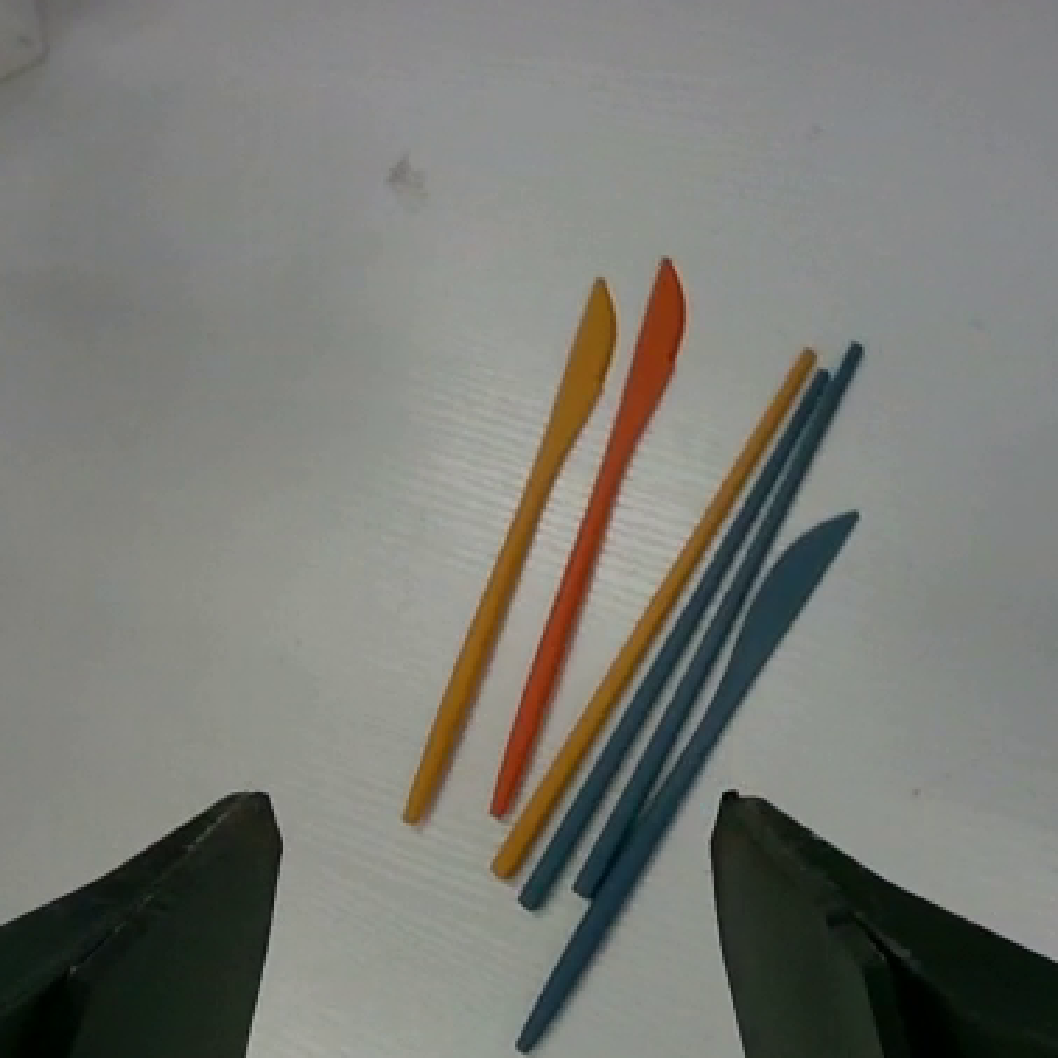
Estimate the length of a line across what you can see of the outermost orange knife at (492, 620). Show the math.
Real size ≈ 18.1 cm
Edge pixels: (418, 824), (611, 299)
Size in pixels = √((611 - 418)² + (824 - 299)²) = 559 px
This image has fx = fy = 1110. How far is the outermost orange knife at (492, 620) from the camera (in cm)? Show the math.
Depth = focal length · real size / size in pixels = 1110 · 18.1 / 559 = 35.9 cm
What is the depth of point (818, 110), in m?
0.35
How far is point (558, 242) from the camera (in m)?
0.37
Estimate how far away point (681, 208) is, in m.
0.36
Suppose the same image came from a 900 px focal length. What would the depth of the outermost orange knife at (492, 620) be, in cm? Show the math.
Depth = focal length · real size / size in pixels = 900 · 18.1 / 559 = 29.1 cm
